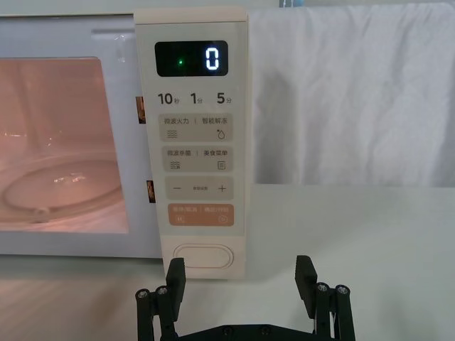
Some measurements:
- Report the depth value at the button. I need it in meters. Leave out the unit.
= 0.268
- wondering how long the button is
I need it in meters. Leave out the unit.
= 0.057
